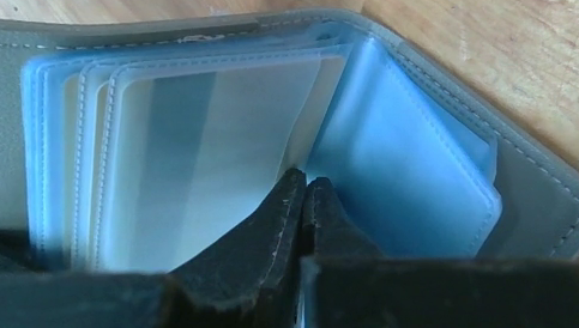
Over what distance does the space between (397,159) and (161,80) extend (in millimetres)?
53

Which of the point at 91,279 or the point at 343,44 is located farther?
the point at 343,44

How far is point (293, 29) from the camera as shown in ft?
0.376

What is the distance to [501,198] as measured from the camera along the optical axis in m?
0.106

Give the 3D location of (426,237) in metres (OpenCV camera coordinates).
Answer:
(0.030, 0.016, 0.111)

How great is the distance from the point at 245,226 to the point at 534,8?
71mm

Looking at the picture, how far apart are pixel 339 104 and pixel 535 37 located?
0.155 feet

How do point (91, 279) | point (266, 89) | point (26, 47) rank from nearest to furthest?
point (91, 279), point (26, 47), point (266, 89)

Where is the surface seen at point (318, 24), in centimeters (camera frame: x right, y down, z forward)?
(0.7, -3.3, 11.8)

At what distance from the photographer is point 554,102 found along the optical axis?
0.319ft

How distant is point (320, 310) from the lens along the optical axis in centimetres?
3.3

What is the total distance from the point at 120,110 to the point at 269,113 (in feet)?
0.109

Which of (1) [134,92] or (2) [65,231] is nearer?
(1) [134,92]

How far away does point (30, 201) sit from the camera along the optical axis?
11.7 centimetres

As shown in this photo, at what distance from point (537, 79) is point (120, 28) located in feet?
0.272

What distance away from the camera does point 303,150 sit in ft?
0.440

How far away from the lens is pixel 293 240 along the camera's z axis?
9.7 centimetres

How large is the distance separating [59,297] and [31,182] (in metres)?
0.087

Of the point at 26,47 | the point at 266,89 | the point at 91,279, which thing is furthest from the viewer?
the point at 266,89

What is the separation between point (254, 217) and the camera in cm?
10.9

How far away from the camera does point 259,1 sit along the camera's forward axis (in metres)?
0.160

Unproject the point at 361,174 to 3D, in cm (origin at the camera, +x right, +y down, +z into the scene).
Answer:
(1.8, 0.2, 12.5)

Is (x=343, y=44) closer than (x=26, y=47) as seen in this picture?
No
